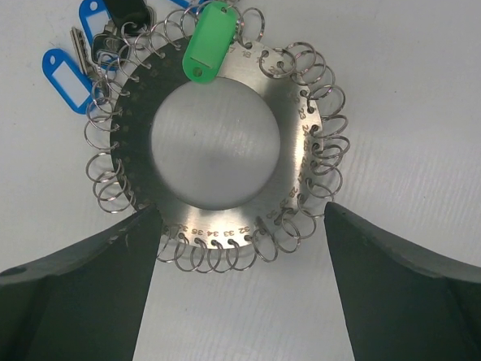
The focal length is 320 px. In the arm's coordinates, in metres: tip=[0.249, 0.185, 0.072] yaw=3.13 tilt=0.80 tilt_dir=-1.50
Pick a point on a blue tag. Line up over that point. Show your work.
Blue tag: pixel (74, 86)
Spot straight below the gripper: (252, 193)
Gap right in the picture ≈ -0.119 m
Gap up in the picture ≈ 0.072 m
Picture right, in the arm's axes = (cos(yaw), sin(yaw)) = (cos(3.13), sin(3.13)) = (-1.000, 0.012)
Picture up, in the arm's axes = (-sin(yaw), cos(yaw)) = (-0.012, -1.000)
Move = gap right · picture right + gap up · picture up = -0.119 · (-1.000, 0.012) + 0.072 · (-0.012, -1.000) = (0.118, -0.073) m
New position = tip + move = (0.249, 0.185) + (0.118, -0.073) = (0.367, 0.112) m
Distance to move = √(0.118² + (-0.073)²) = 0.139 m
Lined up before moving (within 0.02 m)? 0.139 ≥ 0.02, so no
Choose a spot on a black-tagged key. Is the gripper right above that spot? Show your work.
Black-tagged key: pixel (124, 2)
Spot straight below the gripper: (252, 193)
Gap right in the picture ≈ -0.079 m
Gap up in the picture ≈ 0.121 m
Picture right, in the arm's axes = (cos(yaw), sin(yaw)) = (cos(3.13), sin(3.13)) = (-1.000, 0.012)
Picture up, in the arm's axes = (-sin(yaw), cos(yaw)) = (-0.012, -1.000)
Move = gap right · picture right + gap up · picture up = -0.079 · (-1.000, 0.012) + 0.121 · (-0.012, -1.000) = (0.078, -0.122) m
New position = tip + move = (0.249, 0.185) + (0.078, -0.122) = (0.327, 0.063) m
Distance to move = √(0.078² + (-0.122)²) = 0.145 m
Lined up (within 0.02 m)? 0.145 ≥ 0.02, so no
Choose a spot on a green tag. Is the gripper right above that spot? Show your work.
Green tag: pixel (214, 32)
Spot straight below the gripper: (252, 193)
Gap right in the picture ≈ -0.020 m
Gap up in the picture ≈ 0.098 m
Picture right, in the arm's axes = (cos(yaw), sin(yaw)) = (cos(3.13), sin(3.13)) = (-1.000, 0.012)
Picture up, in the arm's axes = (-sin(yaw), cos(yaw)) = (-0.012, -1.000)
Move = gap right · picture right + gap up · picture up = -0.020 · (-1.000, 0.012) + 0.098 · (-0.012, -1.000) = (0.019, -0.098) m
New position = tip + move = (0.249, 0.185) + (0.019, -0.098) = (0.268, 0.087) m
Distance to move = √(0.019² + (-0.098)²) = 0.100 m
Lined up (within 0.02 m)? 0.100 ≥ 0.02, so no
